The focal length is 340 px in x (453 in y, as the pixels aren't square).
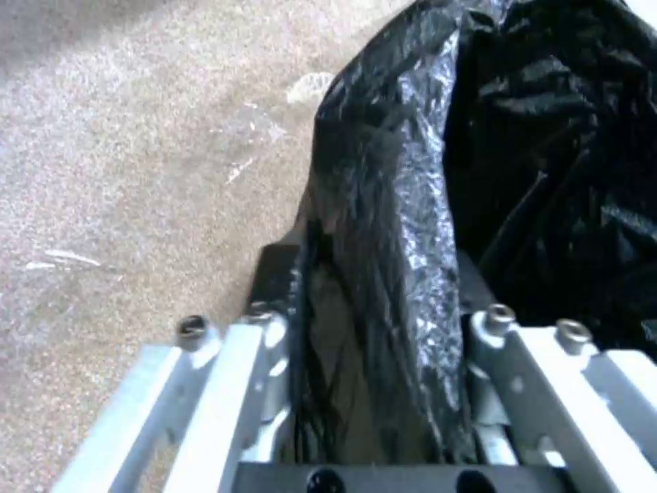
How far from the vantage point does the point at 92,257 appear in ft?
0.95

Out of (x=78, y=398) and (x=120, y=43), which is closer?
(x=78, y=398)

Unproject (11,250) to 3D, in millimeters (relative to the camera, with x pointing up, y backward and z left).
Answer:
(-3, -271, 260)

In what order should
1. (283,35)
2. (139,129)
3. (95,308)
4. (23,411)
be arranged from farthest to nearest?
(283,35) → (139,129) → (95,308) → (23,411)

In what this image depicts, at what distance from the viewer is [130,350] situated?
0.926 feet

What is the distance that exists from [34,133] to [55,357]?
0.525ft

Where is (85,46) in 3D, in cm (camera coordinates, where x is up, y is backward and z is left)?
(15.6, -34.6, 25.5)

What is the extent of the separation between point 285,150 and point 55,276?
24.0 cm

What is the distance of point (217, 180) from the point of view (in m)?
0.36

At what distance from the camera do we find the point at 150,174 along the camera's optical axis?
0.33 metres

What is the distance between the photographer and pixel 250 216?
0.36 meters

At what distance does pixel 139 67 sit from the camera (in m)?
0.36

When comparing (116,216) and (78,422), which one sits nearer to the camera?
(78,422)

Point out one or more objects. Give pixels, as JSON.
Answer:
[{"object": "black bag", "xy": [383, 226]}]

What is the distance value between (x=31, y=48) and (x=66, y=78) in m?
0.04

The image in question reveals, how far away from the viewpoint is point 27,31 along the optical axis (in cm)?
33.2

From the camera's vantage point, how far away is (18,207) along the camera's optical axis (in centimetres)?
28.2

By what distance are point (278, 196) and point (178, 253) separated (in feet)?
0.38
